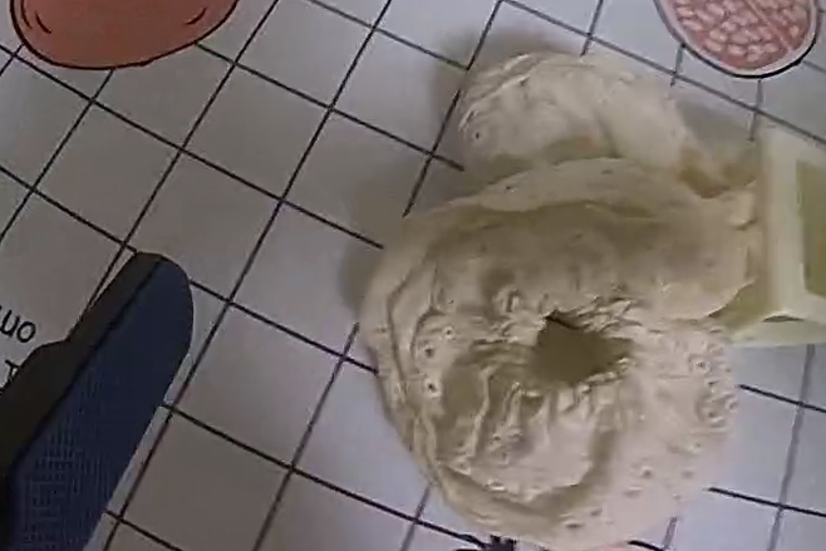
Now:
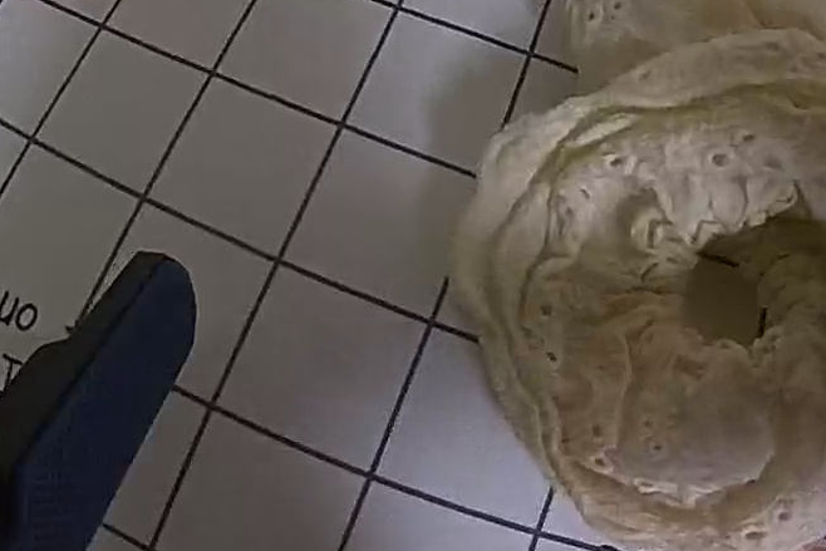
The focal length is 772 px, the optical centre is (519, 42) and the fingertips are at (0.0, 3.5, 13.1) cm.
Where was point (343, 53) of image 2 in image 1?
[285, 142]
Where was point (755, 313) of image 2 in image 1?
[587, 366]
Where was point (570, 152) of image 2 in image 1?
[454, 237]
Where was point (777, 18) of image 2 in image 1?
[624, 146]
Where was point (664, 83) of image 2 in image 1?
[523, 194]
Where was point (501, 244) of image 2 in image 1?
[398, 301]
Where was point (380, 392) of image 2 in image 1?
[302, 406]
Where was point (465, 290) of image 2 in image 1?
[370, 333]
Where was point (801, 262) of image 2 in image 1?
[626, 330]
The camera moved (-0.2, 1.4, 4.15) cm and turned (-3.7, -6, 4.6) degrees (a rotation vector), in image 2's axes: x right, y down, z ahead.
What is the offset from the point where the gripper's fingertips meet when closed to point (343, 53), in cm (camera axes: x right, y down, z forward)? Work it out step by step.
Match in image 1: (285, 142)
Lens distortion: too large to triangulate
Depth by eye: about 14.7 cm
Right of the camera = (x - centre x) * depth / focal length = (343 - 519) * 14.7 / 772 = -3.4 cm
Down from the camera = (y - centre y) * depth / focal length = (53 - 42) * 14.7 / 772 = 0.2 cm
Offset = (right, down, depth) - fingertips = (-3.4, 0.2, 14.7) - (0.0, 3.5, 13.1) = (-3.4, -3.3, 1.6) cm
If I closed now, would that point be between the fingertips? no
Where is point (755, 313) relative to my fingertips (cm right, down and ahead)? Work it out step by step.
Match in image 1: (587, 366)
Lens distortion: too large to triangulate
Depth by eye: about 11.7 cm
Right of the camera: about 3.9 cm
Down from the camera: about 4.4 cm
Offset = (right, down, depth) - fingertips = (3.9, 4.4, 11.7) - (0.0, 3.5, 13.1) = (3.9, 0.9, -1.4) cm
If I closed now, would that point be between the fingertips? maybe
